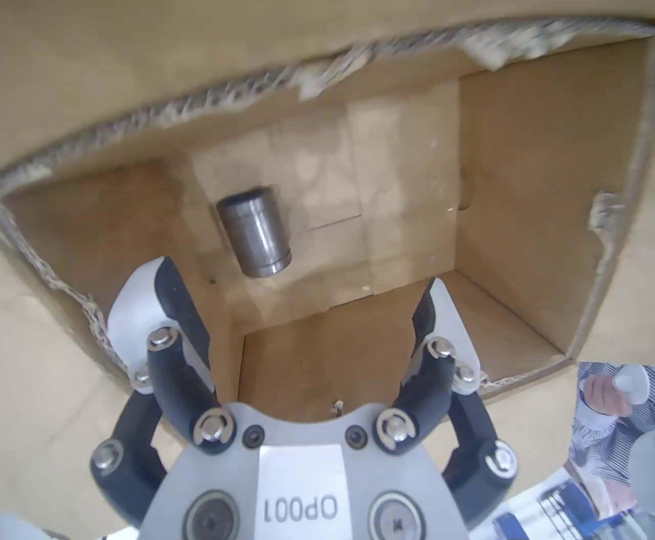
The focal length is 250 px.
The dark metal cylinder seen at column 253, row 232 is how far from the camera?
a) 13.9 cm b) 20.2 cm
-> b
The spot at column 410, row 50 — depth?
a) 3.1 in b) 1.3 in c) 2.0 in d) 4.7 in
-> a
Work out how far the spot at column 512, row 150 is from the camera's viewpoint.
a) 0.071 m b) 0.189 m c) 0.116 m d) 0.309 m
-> b
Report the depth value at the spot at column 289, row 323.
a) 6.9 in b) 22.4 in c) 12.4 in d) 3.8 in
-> c
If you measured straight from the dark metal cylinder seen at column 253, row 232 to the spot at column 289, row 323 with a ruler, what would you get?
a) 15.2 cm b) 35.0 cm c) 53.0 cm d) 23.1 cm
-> a
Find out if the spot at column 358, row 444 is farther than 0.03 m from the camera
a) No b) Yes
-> b
